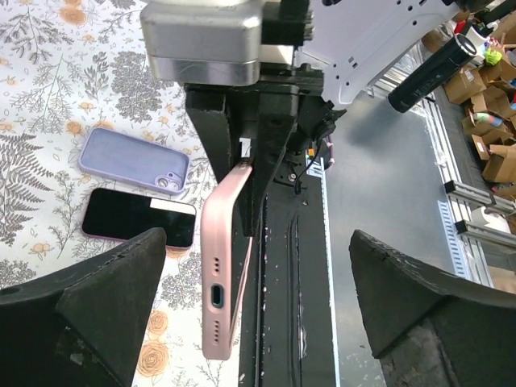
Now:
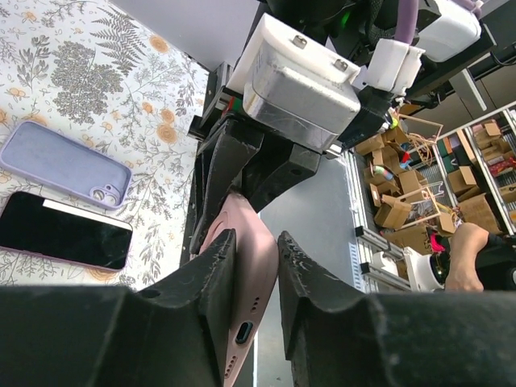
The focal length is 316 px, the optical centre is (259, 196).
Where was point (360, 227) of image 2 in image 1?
[451, 182]
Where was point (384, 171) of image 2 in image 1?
[490, 117]
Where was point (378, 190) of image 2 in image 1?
[484, 141]
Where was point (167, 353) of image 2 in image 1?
on the gripper
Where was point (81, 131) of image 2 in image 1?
[141, 129]
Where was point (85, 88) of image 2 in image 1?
[141, 89]
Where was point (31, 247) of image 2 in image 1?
[112, 233]
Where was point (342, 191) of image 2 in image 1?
[423, 145]
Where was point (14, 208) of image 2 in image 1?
[95, 202]
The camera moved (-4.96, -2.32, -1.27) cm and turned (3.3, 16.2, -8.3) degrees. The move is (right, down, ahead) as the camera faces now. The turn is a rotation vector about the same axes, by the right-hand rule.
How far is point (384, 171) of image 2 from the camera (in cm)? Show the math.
Same point in image 1: (490, 117)
Lens distortion: small
Corrected for the turn = (490, 117) rotated by (-3.3, -16.2, 8.3) degrees = (379, 169)
Parallax in x = 379 - 384 = -5 px, too small to triangulate
Depth ≈ 314.9 cm
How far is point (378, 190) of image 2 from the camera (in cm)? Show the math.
Same point in image 1: (484, 141)
Lens distortion: small
Corrected for the turn = (484, 141) rotated by (-3.3, -16.2, 8.3) degrees = (372, 188)
Parallax in x = 372 - 378 = -6 px, too small to triangulate
Depth ≈ 317.1 cm
